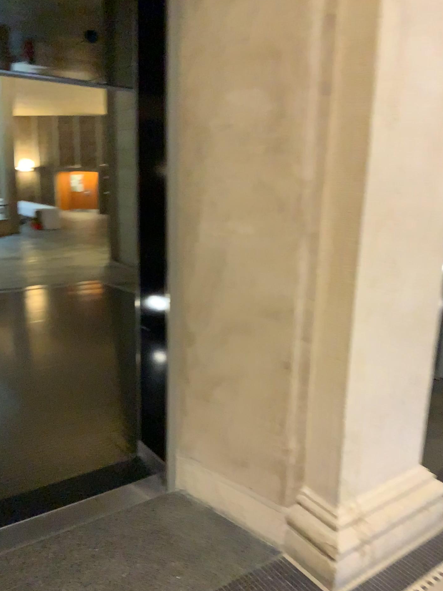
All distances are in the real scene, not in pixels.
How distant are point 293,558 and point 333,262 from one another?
117 cm

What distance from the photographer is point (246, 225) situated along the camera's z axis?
193 cm

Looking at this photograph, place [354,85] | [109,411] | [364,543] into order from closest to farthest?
1. [354,85]
2. [364,543]
3. [109,411]

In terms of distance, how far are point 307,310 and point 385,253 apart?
0.35 m

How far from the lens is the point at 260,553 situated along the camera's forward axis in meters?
2.06

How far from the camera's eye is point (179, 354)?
2278mm

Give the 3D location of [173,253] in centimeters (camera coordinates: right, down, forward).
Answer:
(-21, -18, 217)

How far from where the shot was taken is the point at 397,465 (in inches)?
84.1

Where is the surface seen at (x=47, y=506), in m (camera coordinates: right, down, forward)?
(-0.79, 0.95, 2.29)

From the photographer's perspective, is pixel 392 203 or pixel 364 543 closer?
pixel 392 203

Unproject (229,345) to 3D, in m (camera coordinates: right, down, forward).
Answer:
(0.03, 0.21, 2.09)

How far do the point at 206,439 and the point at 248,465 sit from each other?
0.79 ft

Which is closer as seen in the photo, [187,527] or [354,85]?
[354,85]

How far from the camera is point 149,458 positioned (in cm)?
265

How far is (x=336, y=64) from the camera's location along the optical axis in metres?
1.65

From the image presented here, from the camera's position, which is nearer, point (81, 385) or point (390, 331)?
point (390, 331)

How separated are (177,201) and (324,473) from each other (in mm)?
1242

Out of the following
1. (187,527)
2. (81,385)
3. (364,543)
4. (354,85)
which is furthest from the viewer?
(81,385)

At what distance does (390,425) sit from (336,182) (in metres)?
1.02

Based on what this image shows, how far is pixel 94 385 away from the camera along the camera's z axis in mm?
3780

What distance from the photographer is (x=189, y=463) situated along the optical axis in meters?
2.36

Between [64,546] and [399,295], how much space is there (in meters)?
1.65

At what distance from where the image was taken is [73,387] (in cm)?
369
